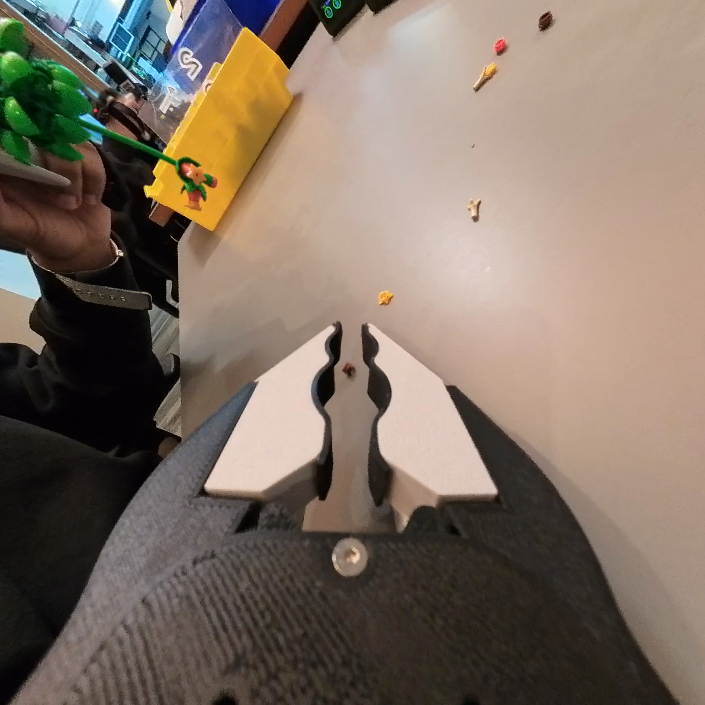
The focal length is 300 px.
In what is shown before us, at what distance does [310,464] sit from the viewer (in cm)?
6.9

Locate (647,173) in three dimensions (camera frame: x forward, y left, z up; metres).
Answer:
(0.121, -0.120, 0.073)

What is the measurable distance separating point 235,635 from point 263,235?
392 mm

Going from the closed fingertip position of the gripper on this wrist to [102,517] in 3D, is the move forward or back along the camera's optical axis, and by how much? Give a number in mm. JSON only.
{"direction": "forward", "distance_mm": 96}

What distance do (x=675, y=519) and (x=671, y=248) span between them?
0.09 meters

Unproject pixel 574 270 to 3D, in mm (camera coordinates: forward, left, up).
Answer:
(125, -94, 35)

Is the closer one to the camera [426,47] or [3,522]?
[3,522]

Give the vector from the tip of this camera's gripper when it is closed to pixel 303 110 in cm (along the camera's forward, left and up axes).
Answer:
(29.4, 7.4, 35.1)

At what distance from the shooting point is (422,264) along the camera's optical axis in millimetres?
183

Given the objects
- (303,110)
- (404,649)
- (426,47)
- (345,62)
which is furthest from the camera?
(303,110)

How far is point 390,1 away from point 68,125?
45.8 cm

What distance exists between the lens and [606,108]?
0.466ft

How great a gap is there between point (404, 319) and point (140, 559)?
0.15 metres

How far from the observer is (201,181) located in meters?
0.17

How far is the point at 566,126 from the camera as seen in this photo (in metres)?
0.15

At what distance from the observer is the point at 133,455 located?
0.33 meters

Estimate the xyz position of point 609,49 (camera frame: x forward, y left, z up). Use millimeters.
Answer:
(152, -132, 156)

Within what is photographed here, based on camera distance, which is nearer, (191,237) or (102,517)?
(102,517)

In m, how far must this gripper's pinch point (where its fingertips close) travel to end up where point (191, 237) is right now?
0.63

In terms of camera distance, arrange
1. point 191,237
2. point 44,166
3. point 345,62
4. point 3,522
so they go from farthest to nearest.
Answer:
point 191,237, point 345,62, point 3,522, point 44,166

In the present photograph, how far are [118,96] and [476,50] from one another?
1.09 metres

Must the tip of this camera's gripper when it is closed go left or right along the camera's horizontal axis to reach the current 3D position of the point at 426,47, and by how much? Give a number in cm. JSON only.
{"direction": "right", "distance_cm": 6.9}

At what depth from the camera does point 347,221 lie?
255 millimetres

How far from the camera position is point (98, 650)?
40 millimetres

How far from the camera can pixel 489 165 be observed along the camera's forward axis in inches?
6.94

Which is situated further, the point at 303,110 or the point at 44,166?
the point at 303,110
